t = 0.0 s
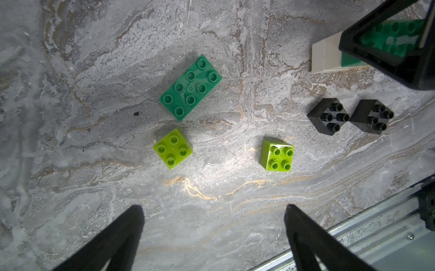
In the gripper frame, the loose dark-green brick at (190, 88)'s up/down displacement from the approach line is 53 millimetres up.
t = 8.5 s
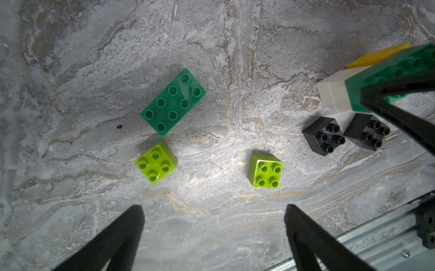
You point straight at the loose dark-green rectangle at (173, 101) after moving 41 millimetres to the left and 42 millimetres up.
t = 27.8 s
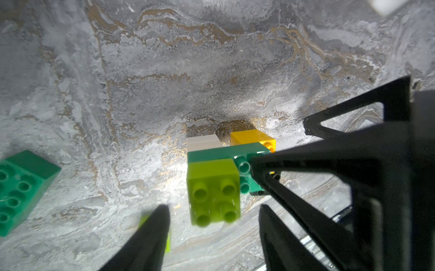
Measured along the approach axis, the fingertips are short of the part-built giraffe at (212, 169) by 10 millimetres.
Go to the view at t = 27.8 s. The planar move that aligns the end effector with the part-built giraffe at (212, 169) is 1 millimetre to the left and 26 millimetres up.
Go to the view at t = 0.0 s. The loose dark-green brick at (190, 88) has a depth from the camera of 153 millimetres.
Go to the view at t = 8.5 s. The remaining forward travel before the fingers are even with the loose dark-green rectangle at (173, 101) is 84 millimetres.
